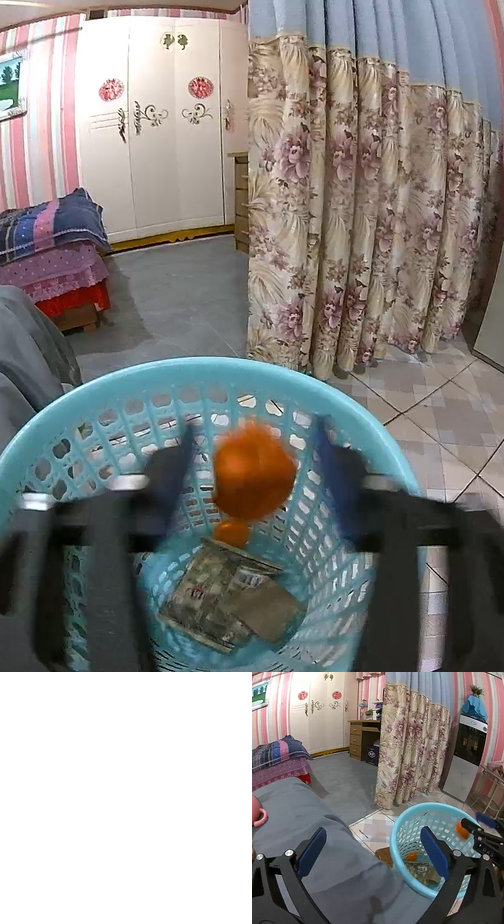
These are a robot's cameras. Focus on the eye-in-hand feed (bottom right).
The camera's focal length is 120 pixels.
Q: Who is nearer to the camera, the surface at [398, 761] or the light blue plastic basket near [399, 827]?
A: The light blue plastic basket near [399, 827], it seems.
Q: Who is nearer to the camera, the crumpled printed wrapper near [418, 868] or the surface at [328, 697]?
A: The crumpled printed wrapper near [418, 868], it seems.
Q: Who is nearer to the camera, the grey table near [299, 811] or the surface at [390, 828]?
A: The grey table near [299, 811], it seems.
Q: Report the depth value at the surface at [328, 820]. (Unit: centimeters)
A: It's roughly 23.2 centimeters from the lens.
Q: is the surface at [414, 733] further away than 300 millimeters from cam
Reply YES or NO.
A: YES.
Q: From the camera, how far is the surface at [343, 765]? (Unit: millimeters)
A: I'd estimate 1848 millimeters.
